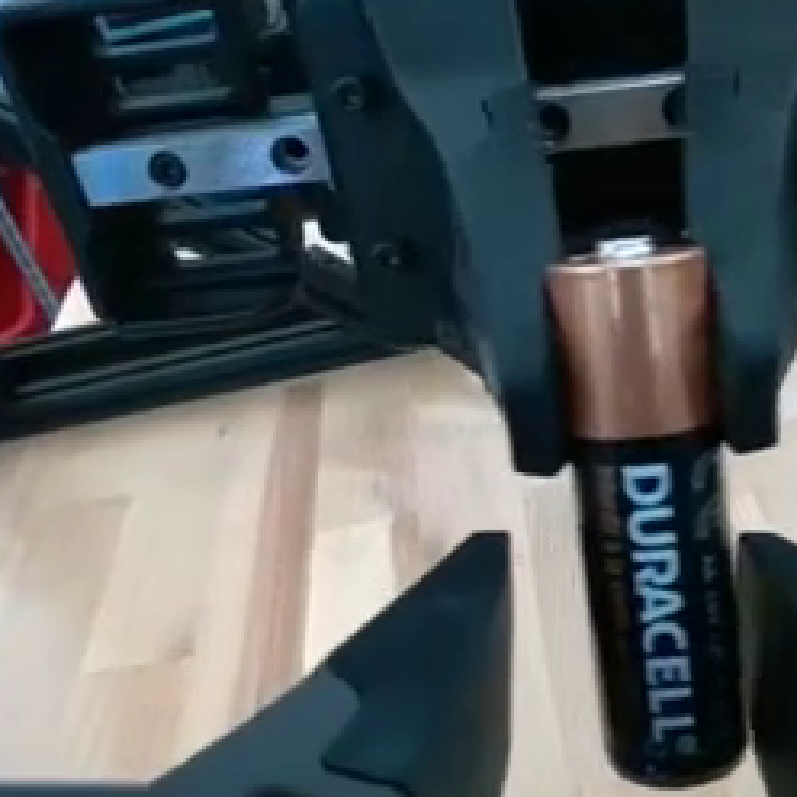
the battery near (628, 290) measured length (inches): 2.0
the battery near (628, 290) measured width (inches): 0.5
